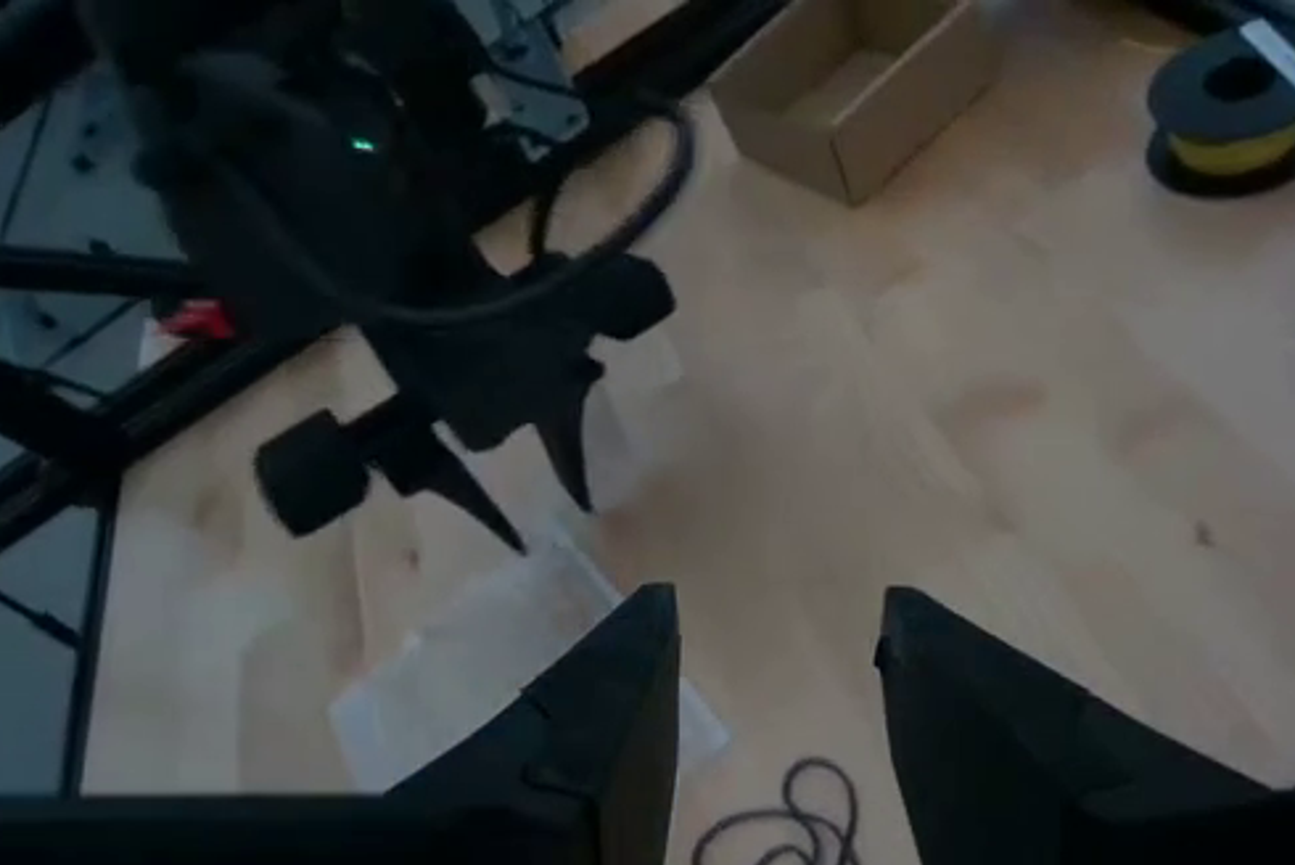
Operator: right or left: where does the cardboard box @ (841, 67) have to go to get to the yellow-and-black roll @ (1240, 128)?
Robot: Right
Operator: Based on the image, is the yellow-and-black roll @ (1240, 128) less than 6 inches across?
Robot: Yep
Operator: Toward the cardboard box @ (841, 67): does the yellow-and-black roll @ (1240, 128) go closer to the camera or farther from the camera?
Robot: Farther
